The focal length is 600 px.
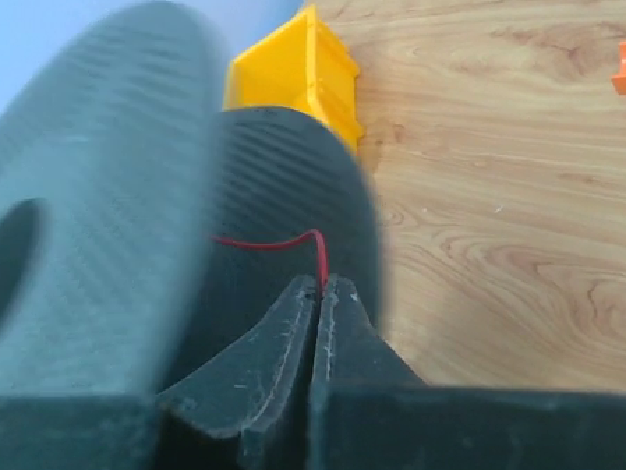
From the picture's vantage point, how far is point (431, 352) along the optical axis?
15.86 inches

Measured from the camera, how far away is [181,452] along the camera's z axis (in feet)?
0.146

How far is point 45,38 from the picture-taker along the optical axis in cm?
64.0

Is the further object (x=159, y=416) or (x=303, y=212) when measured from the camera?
(x=303, y=212)

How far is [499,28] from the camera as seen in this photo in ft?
1.683

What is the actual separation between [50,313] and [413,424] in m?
0.131

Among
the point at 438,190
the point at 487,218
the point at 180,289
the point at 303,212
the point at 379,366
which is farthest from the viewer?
the point at 438,190

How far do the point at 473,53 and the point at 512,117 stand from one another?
0.097 meters

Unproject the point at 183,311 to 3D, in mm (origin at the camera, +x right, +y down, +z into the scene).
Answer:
(-25, 15, 116)

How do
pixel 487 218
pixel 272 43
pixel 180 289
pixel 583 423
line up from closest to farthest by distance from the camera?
pixel 583 423, pixel 180 289, pixel 487 218, pixel 272 43

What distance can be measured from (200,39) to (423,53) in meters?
0.449

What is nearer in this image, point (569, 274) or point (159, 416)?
point (159, 416)

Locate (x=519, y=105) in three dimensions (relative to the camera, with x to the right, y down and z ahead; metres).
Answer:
(0.161, -0.101, 0.457)

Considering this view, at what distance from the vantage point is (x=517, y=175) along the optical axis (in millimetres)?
426

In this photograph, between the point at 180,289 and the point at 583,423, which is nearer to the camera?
the point at 583,423

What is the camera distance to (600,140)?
395mm

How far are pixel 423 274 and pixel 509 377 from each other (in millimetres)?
105

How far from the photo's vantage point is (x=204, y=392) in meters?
0.079

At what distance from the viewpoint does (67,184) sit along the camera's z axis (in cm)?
17.0

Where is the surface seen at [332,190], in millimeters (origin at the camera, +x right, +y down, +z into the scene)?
(6, -14, 186)

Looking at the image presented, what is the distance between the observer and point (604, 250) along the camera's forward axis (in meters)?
0.357

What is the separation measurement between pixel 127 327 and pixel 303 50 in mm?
531

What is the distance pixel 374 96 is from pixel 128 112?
1.462ft
